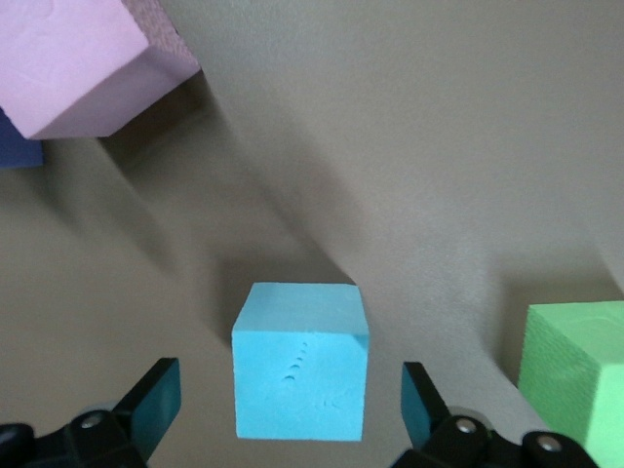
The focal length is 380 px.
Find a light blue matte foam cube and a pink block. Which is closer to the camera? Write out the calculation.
Light blue matte foam cube: at (299, 335), depth ≈ 16.7 cm
Pink block: at (85, 63), depth ≈ 13.7 cm
Compare the depths: 13.7 < 16.7
Closer to the camera: pink block
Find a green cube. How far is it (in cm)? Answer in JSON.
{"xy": [572, 353], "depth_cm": 18.7}
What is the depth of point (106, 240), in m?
0.218
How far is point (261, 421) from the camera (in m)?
0.179
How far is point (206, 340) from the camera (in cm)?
23.5
